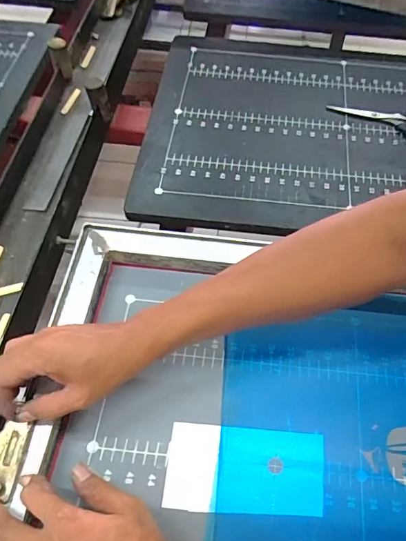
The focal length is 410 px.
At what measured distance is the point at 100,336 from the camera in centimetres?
35.4

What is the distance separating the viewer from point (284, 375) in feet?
1.34

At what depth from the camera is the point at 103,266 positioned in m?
0.47

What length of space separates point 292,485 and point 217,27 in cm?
81.9

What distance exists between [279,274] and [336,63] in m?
0.53

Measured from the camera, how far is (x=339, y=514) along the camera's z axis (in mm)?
332

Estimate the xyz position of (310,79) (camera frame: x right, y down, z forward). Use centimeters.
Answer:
(17.8, -30.9, 69.3)

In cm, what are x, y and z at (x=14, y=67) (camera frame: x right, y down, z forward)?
(-29.8, -31.9, 72.5)

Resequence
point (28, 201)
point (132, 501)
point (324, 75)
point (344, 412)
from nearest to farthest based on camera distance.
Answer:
point (132, 501) < point (344, 412) < point (28, 201) < point (324, 75)

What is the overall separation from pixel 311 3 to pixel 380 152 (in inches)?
14.41

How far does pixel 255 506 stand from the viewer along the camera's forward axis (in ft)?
1.12

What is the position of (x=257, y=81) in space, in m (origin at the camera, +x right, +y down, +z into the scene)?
(0.091, -0.300, 0.689)

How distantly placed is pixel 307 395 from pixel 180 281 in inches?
7.52

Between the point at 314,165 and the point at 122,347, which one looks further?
the point at 314,165

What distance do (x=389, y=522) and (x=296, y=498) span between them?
0.273 feet

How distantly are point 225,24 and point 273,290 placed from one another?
2.196 ft

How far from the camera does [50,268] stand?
0.49 metres

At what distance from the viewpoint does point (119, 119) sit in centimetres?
65.6

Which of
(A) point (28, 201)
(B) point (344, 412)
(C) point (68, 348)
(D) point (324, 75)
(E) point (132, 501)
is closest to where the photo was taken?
(E) point (132, 501)

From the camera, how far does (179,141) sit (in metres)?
0.61

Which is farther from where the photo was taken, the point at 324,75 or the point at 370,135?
the point at 324,75

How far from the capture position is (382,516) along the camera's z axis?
0.33 m

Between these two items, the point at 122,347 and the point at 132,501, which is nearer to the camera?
the point at 132,501
